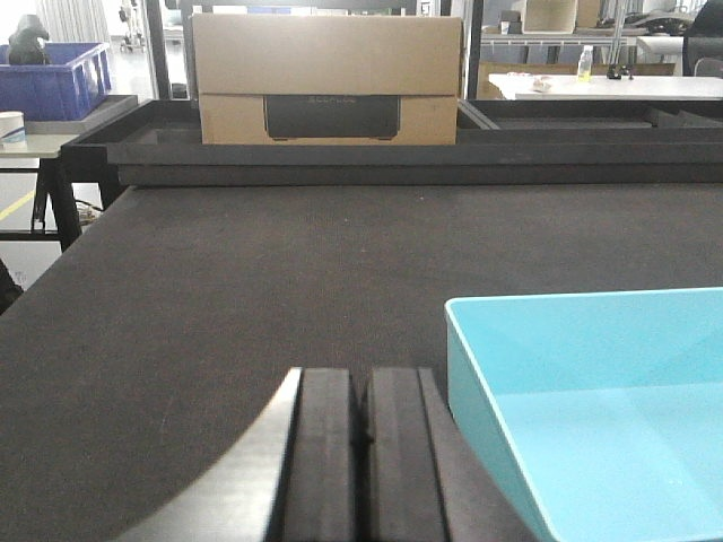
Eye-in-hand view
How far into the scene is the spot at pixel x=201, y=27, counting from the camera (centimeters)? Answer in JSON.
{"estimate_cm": 90.2}
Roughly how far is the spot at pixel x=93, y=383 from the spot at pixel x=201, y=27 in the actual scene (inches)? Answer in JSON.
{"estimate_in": 24.1}
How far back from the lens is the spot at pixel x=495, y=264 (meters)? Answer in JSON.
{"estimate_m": 0.738}
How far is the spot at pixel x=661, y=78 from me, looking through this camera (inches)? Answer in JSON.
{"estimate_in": 94.3}
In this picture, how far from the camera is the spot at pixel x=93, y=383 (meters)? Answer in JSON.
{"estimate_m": 0.516}
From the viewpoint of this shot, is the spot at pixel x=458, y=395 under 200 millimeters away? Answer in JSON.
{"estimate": false}
